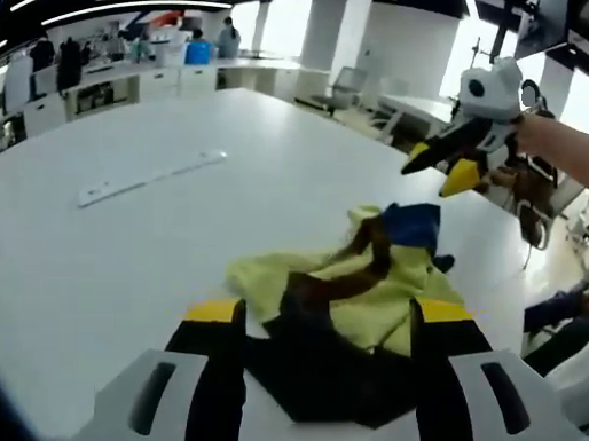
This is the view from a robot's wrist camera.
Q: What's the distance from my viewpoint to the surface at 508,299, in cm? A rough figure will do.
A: 24 cm
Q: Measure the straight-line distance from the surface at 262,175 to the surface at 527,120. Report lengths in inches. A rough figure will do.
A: 17 in
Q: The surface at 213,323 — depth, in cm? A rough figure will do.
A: 8 cm
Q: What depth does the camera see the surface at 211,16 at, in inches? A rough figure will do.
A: 181 in
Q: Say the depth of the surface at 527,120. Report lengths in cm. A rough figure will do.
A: 19 cm
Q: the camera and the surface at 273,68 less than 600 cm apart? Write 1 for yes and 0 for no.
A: 1
